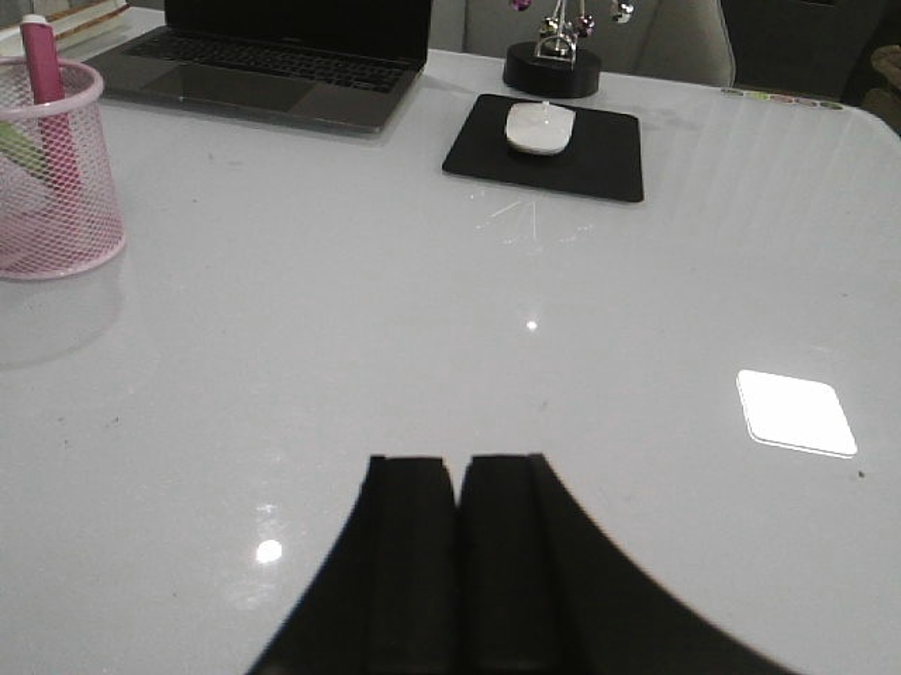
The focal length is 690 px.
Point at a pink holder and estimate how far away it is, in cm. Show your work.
Pixel: (49, 196)
Opposite edges: (62, 61), (62, 276)
Apparent span = 276 − 61 = 215 px
True span ≈ 12.4 cm
Distance from the camera = focal length × true span / apparent span = 690 × 12.4 / 215 = 39.8 cm
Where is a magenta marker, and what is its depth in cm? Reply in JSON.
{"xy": [47, 86], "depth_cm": 39.3}
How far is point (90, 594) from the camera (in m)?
0.250
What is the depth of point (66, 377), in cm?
33.6
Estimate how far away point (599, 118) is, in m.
0.693
